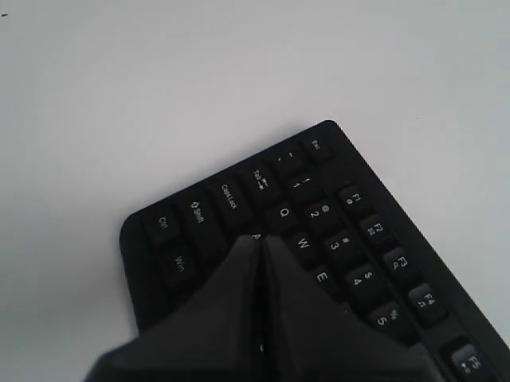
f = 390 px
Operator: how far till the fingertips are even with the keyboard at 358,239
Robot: 0.071m
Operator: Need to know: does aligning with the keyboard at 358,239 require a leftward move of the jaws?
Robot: no
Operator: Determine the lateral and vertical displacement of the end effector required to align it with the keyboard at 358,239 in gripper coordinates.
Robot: right: 0.051m, down: 0.025m
